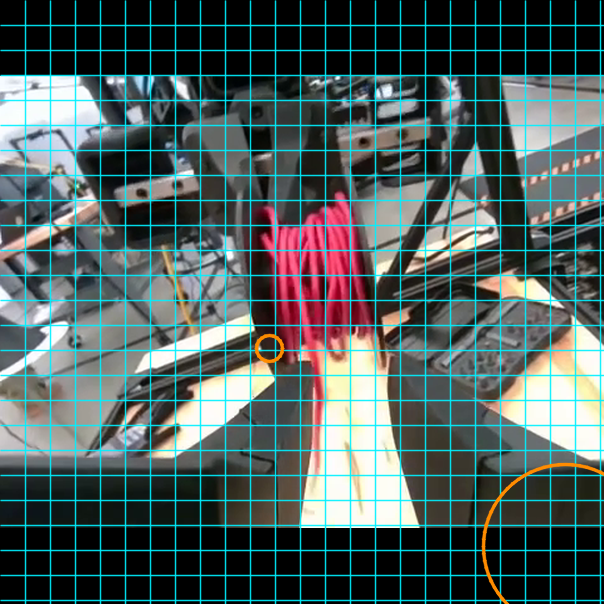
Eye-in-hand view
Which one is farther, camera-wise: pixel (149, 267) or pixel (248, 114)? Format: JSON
{"estimate": "pixel (149, 267)"}
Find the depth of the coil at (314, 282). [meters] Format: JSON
{"estimate_m": 0.13}
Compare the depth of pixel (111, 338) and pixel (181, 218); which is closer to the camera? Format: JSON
{"estimate": "pixel (181, 218)"}
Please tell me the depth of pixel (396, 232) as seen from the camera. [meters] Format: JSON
{"estimate_m": 2.93}
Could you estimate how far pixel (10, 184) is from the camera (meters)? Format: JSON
{"estimate_m": 3.84}
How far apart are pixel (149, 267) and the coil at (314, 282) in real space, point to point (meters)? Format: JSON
{"estimate_m": 3.61}
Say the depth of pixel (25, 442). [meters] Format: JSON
{"estimate_m": 2.72}
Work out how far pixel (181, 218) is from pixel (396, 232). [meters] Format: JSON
{"estimate_m": 2.84}
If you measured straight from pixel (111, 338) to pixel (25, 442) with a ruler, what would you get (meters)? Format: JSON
{"estimate_m": 1.13}
